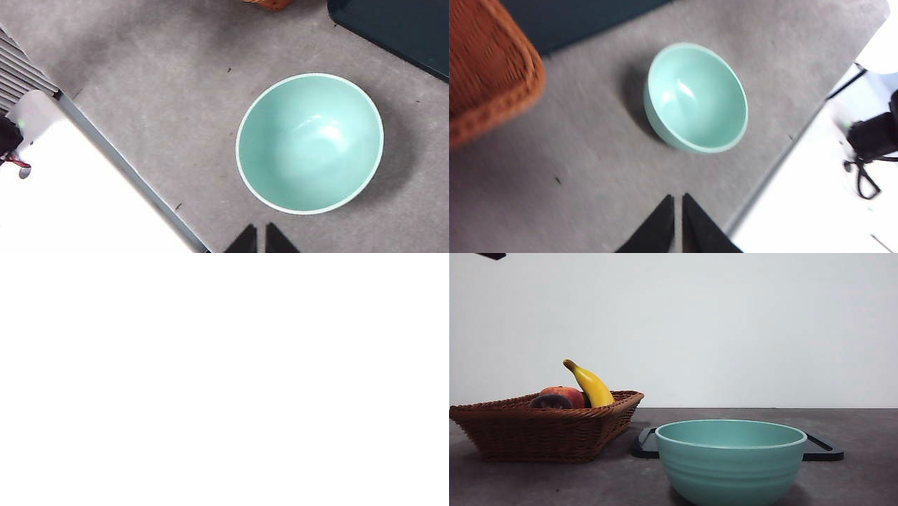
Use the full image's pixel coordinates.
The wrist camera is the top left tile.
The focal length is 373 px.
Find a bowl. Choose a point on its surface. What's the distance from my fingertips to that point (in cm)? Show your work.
Where the fingertips would meet: pixel (262, 236), depth ≈ 12.3 cm
Bowl: pixel (310, 144), depth ≈ 35.3 cm
Ahead = object depth - fingertip depth = 35.3 - 12.3 = 23.0 cm
Right of the fingertips ≈ 4.7 cm
Down from the fingertips ≈ -3.2 cm
Straight-line distance = √(ahead² + right² + down²) = √(23.0² + 4.7² + (-3.2)²) = 23.7 cm
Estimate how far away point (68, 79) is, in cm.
49.6
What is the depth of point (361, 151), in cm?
31.6
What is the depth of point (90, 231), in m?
0.404
